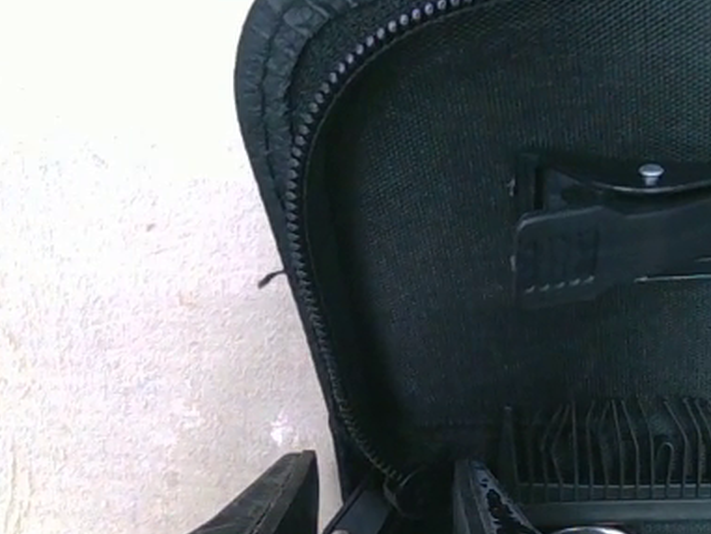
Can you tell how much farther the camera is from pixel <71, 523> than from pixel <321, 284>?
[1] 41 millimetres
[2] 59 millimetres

[1]

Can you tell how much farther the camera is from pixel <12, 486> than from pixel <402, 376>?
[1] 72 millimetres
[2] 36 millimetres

[2]

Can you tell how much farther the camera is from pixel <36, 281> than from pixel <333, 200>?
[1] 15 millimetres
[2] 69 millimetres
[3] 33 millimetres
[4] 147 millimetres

[3]

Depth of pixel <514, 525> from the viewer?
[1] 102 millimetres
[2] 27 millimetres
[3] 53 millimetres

[1]

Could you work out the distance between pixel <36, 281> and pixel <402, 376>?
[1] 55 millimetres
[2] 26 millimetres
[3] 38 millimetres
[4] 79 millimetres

[4]

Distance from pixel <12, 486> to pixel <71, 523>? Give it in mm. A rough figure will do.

16 millimetres

